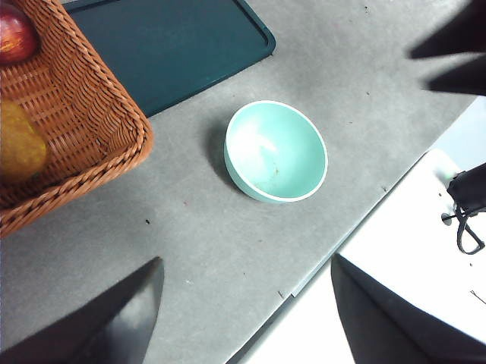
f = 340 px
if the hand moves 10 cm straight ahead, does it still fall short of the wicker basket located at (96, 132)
Yes
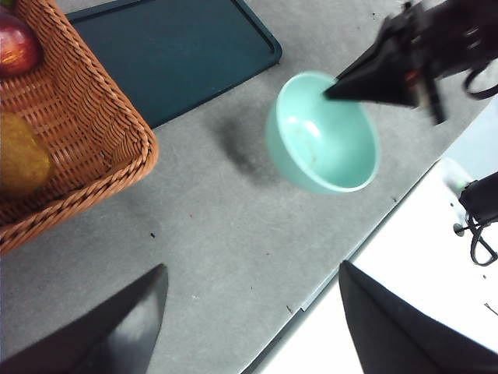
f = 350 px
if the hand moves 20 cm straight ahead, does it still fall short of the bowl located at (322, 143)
Yes
